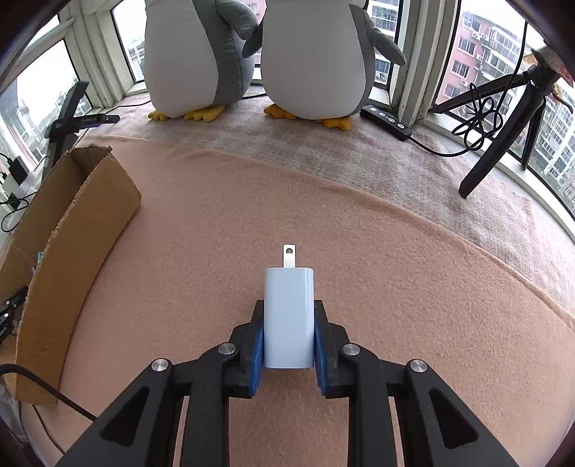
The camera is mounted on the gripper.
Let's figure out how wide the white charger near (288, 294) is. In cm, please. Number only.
2.3

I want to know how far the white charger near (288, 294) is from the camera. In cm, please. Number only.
10.0

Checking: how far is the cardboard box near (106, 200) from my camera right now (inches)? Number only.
5.4

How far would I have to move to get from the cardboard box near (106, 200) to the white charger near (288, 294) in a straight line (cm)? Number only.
16.5

